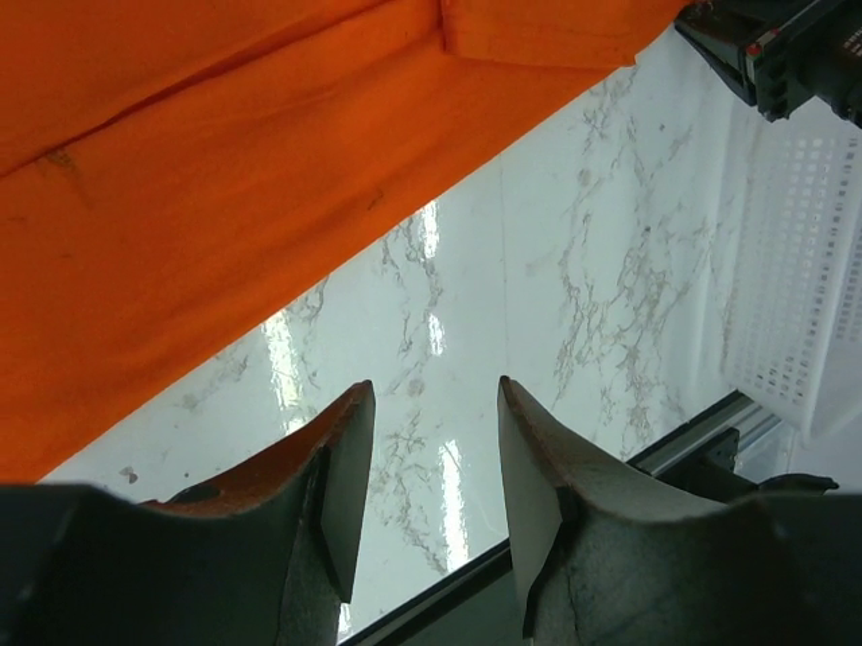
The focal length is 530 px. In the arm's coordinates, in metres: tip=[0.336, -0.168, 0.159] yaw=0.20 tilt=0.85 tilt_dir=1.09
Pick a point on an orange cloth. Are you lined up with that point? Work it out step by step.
Orange cloth: pixel (205, 154)
Going straight down, the gripper lands at: (269, 304)
Gap right in the image: about -0.023 m
Gap up in the image: about 0.072 m
Image right, in the arm's axes = (cos(yaw), sin(yaw)) = (cos(0.20), sin(0.20)) = (0.980, 0.199)
Image up, in the arm's axes = (-sin(yaw), cos(yaw)) = (-0.199, 0.980)
Move = gap right * image right + gap up * image up = -0.023 * (0.980, 0.199) + 0.072 * (-0.199, 0.980) = (-0.037, 0.066) m
Goal = tip + move = (0.336, -0.168) + (-0.037, 0.066) = (0.299, -0.102) m
Distance to move = sqrt((-0.037)^2 + 0.066^2) = 0.076 m
Lined up (within 0.02 m)? 0.076 >= 0.02, so no
